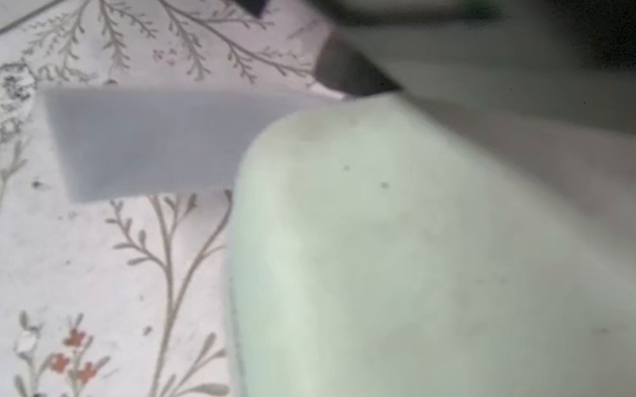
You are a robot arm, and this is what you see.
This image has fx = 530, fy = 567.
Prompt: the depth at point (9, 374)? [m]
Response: Close to 0.134 metres.

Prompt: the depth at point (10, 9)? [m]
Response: Close to 0.199 metres.

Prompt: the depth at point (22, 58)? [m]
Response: Close to 0.194 metres.

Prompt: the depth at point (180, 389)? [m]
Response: Close to 0.123 metres.

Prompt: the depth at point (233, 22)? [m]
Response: Close to 0.189 metres.

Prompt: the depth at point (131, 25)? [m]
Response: Close to 0.195 metres.

